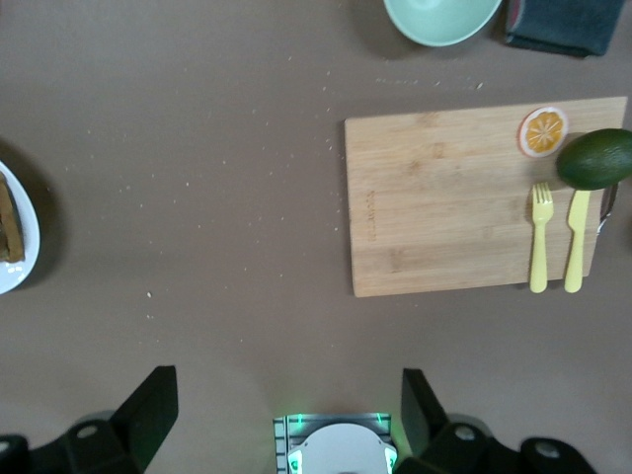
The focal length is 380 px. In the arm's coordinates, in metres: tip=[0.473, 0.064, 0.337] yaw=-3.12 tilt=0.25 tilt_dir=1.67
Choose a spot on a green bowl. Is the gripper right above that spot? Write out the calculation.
Green bowl: pixel (431, 22)
Going straight down, the gripper lands at: (300, 189)
Gap right in the image ~ 0.141 m
Gap up in the image ~ 0.183 m
Image right, in the arm's axes = (cos(yaw), sin(yaw)) = (cos(-3.12), sin(-3.12)) = (-1.000, -0.022)
Image up, in the arm's axes = (-sin(yaw), cos(yaw)) = (0.022, -1.000)
Move = gap right * image right + gap up * image up = 0.141 * (-1.000, -0.022) + 0.183 * (0.022, -1.000) = (-0.137, -0.186) m
New position = tip + move = (0.473, 0.064) + (-0.137, -0.186) = (0.336, -0.122) m
Distance to move = sqrt((-0.137)**2 + (-0.186)**2) = 0.231 m
Lined up (within 0.02 m)? 0.231 >= 0.02, so no
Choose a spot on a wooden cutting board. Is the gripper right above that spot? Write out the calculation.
Wooden cutting board: pixel (441, 182)
Going straight down, the gripper lands at: (300, 189)
Gap right in the image ~ 0.173 m
Gap up in the image ~ 0.010 m
Image right, in the arm's axes = (cos(yaw), sin(yaw)) = (cos(-3.12), sin(-3.12)) = (-1.000, -0.022)
Image up, in the arm's axes = (-sin(yaw), cos(yaw)) = (0.022, -1.000)
Move = gap right * image right + gap up * image up = 0.173 * (-1.000, -0.022) + 0.010 * (0.022, -1.000) = (-0.173, -0.014) m
New position = tip + move = (0.473, 0.064) + (-0.173, -0.014) = (0.300, 0.050) m
Distance to move = sqrt((-0.173)**2 + (-0.014)**2) = 0.174 m
Lined up (within 0.02 m)? 0.174 >= 0.02, so no
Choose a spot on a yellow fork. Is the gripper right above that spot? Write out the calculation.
Yellow fork: pixel (543, 199)
Going straight down, the gripper lands at: (300, 189)
Gap right in the image ~ 0.302 m
Gap up in the image ~ -0.013 m
Image right, in the arm's axes = (cos(yaw), sin(yaw)) = (cos(-3.12), sin(-3.12)) = (-1.000, -0.022)
Image up, in the arm's axes = (-sin(yaw), cos(yaw)) = (0.022, -1.000)
Move = gap right * image right + gap up * image up = 0.302 * (-1.000, -0.022) + (-0.013) * (0.022, -1.000) = (-0.302, 0.006) m
New position = tip + move = (0.473, 0.064) + (-0.302, 0.006) = (0.171, 0.070) m
Distance to move = sqrt((-0.302)**2 + 0.006**2) = 0.302 m
Lined up (within 0.02 m)? 0.302 >= 0.02, so no
